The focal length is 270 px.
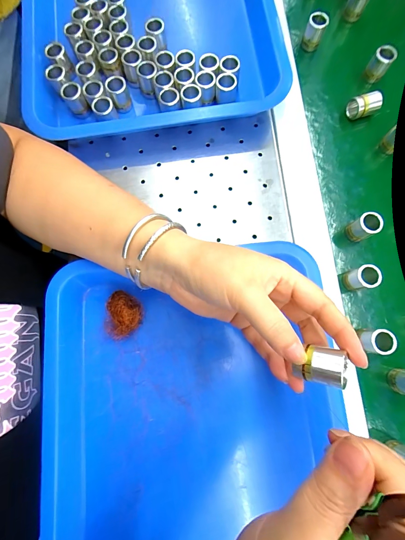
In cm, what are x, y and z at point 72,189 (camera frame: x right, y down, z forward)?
(-11.1, -6.9, 23.0)

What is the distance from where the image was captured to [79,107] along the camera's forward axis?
310 millimetres

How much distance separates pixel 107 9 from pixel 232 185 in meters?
0.254

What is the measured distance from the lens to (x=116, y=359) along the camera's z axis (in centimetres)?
26.3

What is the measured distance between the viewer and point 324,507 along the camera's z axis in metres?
0.108

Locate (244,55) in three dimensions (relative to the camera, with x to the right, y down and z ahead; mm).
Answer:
(67, -343, 428)

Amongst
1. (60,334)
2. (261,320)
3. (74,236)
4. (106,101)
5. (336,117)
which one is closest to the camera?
(261,320)

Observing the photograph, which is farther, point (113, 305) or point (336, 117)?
point (336, 117)

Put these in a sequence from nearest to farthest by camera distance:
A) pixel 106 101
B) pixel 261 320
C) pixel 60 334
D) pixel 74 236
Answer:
1. pixel 261 320
2. pixel 74 236
3. pixel 60 334
4. pixel 106 101

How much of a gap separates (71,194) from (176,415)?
222 millimetres

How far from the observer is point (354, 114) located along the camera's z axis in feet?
1.055

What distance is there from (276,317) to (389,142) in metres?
0.287

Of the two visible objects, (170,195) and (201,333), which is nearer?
(201,333)

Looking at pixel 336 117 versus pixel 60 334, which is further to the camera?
pixel 336 117

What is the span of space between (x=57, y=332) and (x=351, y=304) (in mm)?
303

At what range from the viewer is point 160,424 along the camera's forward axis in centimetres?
25.5

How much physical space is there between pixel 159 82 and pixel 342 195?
242 millimetres

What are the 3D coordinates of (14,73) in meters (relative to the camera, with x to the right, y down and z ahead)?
(-0.258, -0.270, 0.369)

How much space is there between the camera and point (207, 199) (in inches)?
11.99

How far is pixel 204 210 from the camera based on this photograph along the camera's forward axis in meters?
0.303

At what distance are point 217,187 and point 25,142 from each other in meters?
0.193

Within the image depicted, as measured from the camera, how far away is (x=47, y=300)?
0.258 m

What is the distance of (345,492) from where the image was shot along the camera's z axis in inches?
4.22
